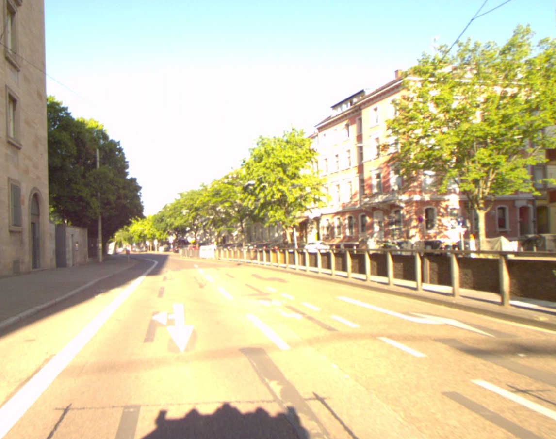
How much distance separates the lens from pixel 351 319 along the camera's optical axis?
29.7ft

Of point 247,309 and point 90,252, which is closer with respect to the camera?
point 247,309

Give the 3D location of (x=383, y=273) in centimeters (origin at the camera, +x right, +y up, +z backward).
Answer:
(290, -164, -1417)

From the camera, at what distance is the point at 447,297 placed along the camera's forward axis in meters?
11.4

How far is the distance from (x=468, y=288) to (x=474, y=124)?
804 inches

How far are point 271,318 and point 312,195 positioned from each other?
4266 centimetres

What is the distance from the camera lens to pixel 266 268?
24930mm

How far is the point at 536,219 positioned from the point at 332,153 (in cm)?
2040

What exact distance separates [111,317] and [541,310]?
853 centimetres

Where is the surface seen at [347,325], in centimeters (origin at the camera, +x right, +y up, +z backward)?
(115, -195, -848)

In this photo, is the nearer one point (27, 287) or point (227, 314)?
point (227, 314)

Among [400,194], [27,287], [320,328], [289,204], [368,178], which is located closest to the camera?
[320,328]

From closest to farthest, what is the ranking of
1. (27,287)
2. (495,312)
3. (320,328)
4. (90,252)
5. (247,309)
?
(320,328), (495,312), (247,309), (27,287), (90,252)

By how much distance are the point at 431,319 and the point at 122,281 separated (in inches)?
568

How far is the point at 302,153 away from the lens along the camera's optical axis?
50.9 metres

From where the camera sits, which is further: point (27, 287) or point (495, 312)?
point (27, 287)

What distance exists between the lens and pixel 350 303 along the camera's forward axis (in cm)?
1125

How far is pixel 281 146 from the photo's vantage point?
54.2 m

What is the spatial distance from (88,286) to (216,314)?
8.92 metres

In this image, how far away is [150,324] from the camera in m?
8.57

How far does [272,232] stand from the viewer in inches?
2748

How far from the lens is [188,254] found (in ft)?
163

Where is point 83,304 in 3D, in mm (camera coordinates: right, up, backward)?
(-5664, -2479, -11830)
